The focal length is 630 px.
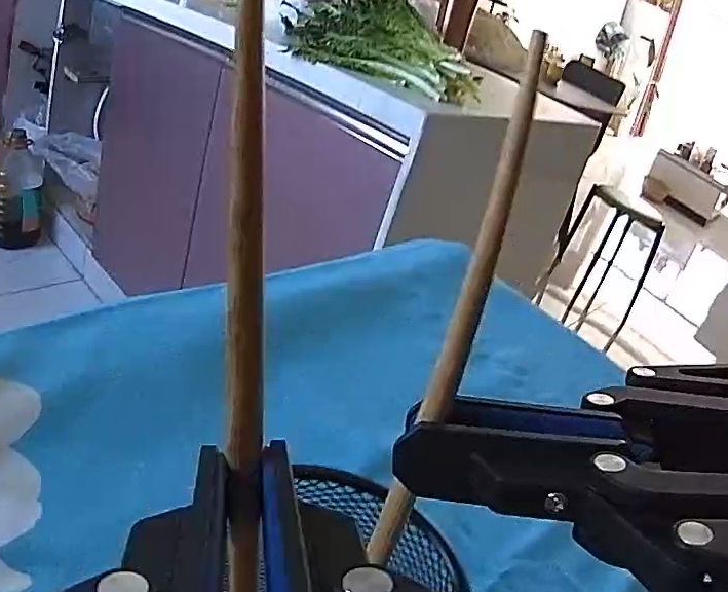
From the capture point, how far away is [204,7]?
3.468 feet

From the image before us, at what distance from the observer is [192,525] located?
87 millimetres

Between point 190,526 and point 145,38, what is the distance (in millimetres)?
1261

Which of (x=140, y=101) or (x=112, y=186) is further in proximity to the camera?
(x=112, y=186)

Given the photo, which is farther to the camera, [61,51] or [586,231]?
[586,231]

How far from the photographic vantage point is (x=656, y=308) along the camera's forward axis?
10.352ft

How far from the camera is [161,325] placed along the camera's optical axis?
35.2 cm

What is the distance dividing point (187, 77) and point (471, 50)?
1480 millimetres

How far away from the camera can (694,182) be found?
4266 millimetres

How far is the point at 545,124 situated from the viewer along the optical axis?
3.191 ft

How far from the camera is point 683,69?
16.982 feet

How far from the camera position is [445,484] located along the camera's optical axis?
0.12 meters

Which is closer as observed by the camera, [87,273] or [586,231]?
[87,273]

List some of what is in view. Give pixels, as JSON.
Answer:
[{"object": "wooden chopstick", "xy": [245, 253]}, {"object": "black mesh cup", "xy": [421, 552]}]

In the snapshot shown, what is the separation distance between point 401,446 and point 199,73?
3.416ft

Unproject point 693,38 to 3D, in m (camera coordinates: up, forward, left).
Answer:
(2.349, 5.031, -3.214)

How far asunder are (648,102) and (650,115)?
129 mm

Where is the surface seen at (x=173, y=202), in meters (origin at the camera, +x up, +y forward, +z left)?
(0.183, 1.181, 0.367)
